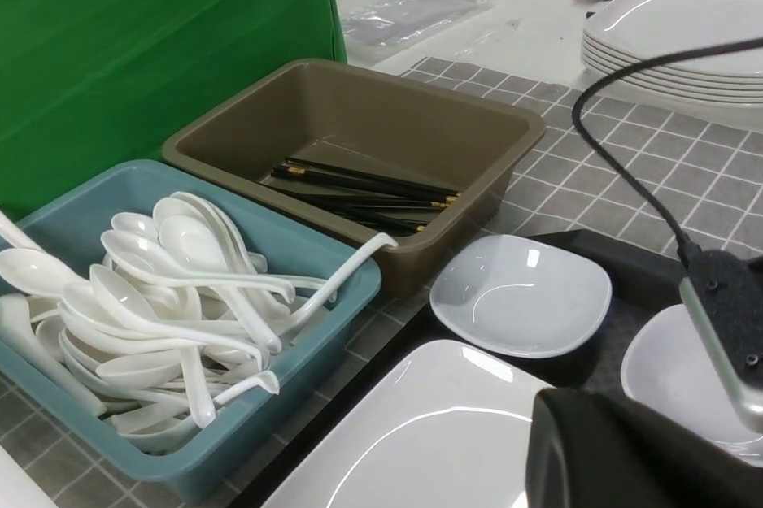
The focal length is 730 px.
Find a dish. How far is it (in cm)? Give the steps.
Location: (521, 293)
Edge pixels: (442, 272), (599, 324)
Apparent span = √((599 − 442)² + (324 − 272)²) = 165 px
True span ≈ 12.7 cm
Distance = focal length × true span / apparent span = 730 × 12.7 / 165 = 56.2 cm
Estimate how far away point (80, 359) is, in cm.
53.1
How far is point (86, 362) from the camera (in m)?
0.528
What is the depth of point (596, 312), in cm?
55.6
